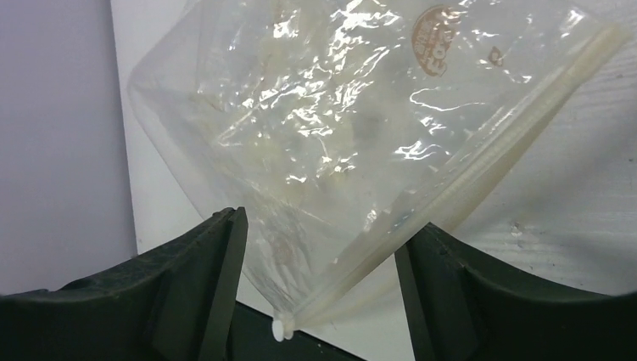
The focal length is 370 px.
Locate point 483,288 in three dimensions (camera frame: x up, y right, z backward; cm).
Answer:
(-2.0, 3.1, -6.9)

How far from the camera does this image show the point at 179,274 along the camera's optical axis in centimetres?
8.4

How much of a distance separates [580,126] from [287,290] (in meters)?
0.237

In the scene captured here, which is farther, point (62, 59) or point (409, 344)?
point (62, 59)

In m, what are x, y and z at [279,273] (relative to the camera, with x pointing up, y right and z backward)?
(-0.077, -0.032, -0.309)

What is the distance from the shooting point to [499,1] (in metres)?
0.155

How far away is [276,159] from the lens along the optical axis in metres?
0.293

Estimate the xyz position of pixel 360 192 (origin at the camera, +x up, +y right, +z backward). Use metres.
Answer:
(-0.007, 0.026, -0.233)

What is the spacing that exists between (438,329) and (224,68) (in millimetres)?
319

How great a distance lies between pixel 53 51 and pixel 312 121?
60.8cm

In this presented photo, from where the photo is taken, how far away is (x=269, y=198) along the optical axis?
0.304 m

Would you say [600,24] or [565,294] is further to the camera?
[600,24]

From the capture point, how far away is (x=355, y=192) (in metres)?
0.236

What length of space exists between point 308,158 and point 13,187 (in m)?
0.578

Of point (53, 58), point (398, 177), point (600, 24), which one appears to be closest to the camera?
point (600, 24)

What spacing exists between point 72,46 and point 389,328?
71.3 cm

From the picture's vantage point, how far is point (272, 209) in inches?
11.90

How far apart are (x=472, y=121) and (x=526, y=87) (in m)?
0.027

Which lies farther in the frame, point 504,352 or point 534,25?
point 534,25

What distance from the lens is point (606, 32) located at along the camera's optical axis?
0.128m

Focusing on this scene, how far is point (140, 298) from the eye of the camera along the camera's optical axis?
66 millimetres

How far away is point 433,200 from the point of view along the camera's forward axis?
0.625 ft

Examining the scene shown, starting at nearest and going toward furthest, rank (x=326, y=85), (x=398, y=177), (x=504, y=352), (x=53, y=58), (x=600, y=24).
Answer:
1. (x=504, y=352)
2. (x=600, y=24)
3. (x=398, y=177)
4. (x=326, y=85)
5. (x=53, y=58)
